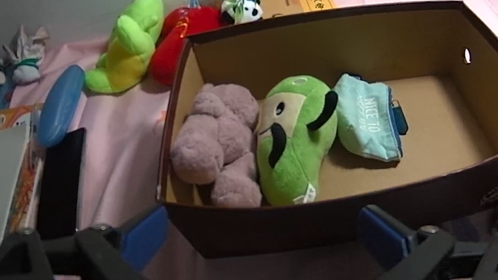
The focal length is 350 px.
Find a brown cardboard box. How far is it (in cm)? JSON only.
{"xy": [481, 132], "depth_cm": 34.9}
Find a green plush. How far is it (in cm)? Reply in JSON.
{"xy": [297, 117], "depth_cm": 31.2}
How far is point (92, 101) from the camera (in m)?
0.51
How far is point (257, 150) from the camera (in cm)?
32.7
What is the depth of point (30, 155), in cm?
44.7
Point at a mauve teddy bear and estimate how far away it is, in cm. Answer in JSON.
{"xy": [213, 146], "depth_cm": 27.4}
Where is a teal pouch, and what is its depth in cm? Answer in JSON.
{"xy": [372, 123], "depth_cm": 36.8}
